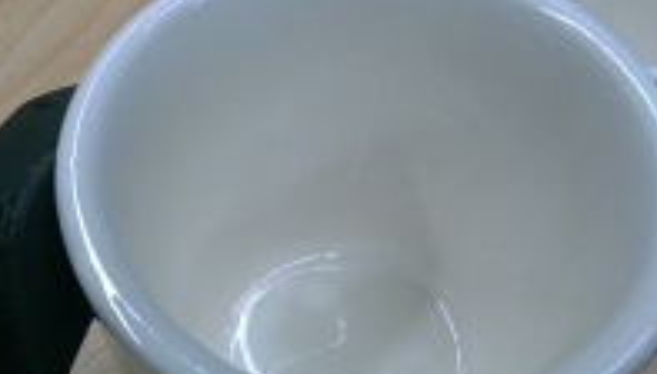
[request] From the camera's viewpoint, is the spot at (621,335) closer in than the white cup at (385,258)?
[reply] Yes
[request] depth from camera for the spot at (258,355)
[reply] 13.0 centimetres
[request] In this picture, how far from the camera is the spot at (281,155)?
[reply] 12.0 centimetres
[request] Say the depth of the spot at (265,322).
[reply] 13.4 centimetres
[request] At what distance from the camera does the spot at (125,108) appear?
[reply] 9.1 centimetres
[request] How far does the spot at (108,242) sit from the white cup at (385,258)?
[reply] 7.1 centimetres
